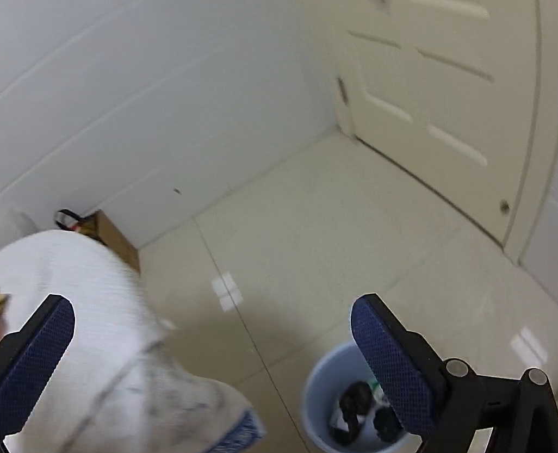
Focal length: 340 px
**Question:** Give the depth of the point at 20,125 relative to the camera. Answer in a sentence.
**Answer:** In camera coordinates, the point at 20,125 has a depth of 0.841 m.

**Question:** Along the viewing direction, how far away is the point at 81,381? Answer in a sentence.
**Answer:** From the lens, the point at 81,381 is about 0.223 m away.

**Question:** What is the depth value of the point at 73,365? Answer in a sentence.
**Answer:** The distance between the lens and the point at 73,365 is 0.236 m.

**Question:** is the point at 343,437 nearer to camera compared to the point at 306,11
**Answer:** yes

**Question:** Distance between the point at 81,381 and the point at 343,437 please
Answer in a sentence.
**Answer:** The 3D distance between the point at 81,381 and the point at 343,437 comes to 0.643 m.

